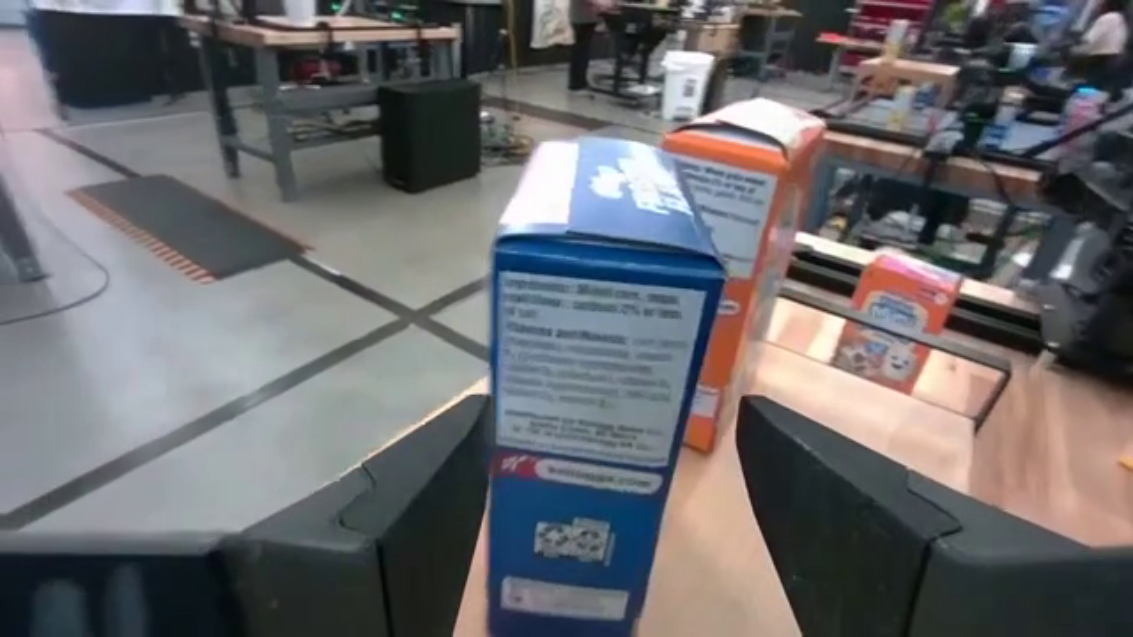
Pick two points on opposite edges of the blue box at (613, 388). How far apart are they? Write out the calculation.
Physical span: about 4.0 cm
Endpoints: (492, 386), (694, 390)
Span in pixels = sqrt((694 - 492)^2 + (390 - 386)^2) = 202 px
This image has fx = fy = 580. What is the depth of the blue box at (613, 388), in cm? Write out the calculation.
Depth = focal length * physical span / span in pixels = 580 * 4.0 / 202 = 11.5 cm
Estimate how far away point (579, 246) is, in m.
0.10
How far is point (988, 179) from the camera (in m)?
1.43
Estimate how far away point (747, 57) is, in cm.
623.0
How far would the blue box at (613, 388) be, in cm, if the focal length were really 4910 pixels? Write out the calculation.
Depth = focal length * physical span / span in pixels = 4910 * 4.0 / 202 = 97.2 cm
